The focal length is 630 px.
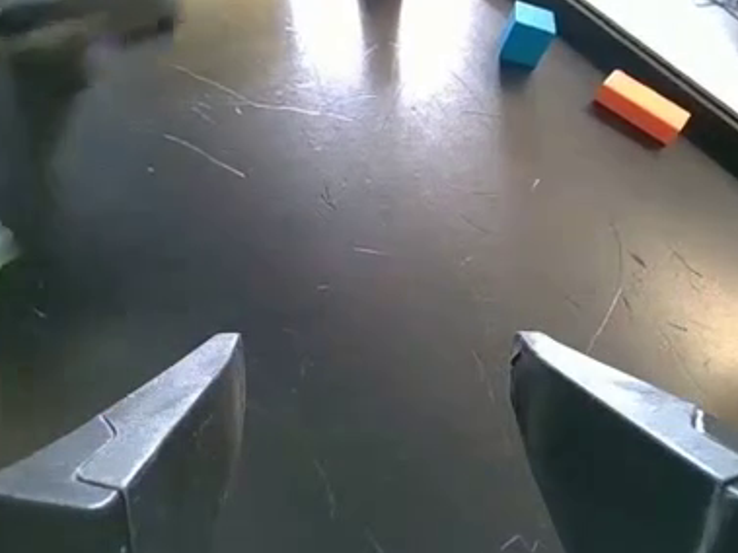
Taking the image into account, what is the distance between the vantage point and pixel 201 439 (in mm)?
79

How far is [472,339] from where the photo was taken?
1.028 feet

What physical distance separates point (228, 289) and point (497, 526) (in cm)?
15.3

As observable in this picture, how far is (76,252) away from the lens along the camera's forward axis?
280mm

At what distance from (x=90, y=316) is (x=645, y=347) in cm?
27.4

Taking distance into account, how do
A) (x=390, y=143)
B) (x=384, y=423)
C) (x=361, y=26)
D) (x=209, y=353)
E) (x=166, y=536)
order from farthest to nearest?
(x=361, y=26), (x=390, y=143), (x=384, y=423), (x=209, y=353), (x=166, y=536)

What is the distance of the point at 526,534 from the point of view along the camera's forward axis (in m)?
0.265

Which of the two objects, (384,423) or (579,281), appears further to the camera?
(579,281)

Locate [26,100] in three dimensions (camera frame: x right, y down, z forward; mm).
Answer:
(-184, -95, 323)

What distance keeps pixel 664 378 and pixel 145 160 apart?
0.289 meters

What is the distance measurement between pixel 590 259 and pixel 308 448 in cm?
20.2

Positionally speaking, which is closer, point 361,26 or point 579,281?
point 579,281

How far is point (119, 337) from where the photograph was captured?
26.2 cm

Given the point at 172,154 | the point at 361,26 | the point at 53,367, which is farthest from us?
the point at 361,26

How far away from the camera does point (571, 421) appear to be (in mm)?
87

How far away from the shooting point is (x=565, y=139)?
0.431m

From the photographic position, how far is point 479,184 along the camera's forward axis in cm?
38.2

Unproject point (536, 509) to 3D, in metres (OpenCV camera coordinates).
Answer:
(0.069, 0.096, 0.272)

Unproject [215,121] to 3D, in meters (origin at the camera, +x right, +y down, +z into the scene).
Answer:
(-0.088, -0.088, 0.352)

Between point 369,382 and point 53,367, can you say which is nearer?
point 53,367

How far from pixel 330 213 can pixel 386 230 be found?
0.103 ft

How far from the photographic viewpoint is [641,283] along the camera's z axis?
36.9 cm

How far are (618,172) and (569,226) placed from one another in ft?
0.243
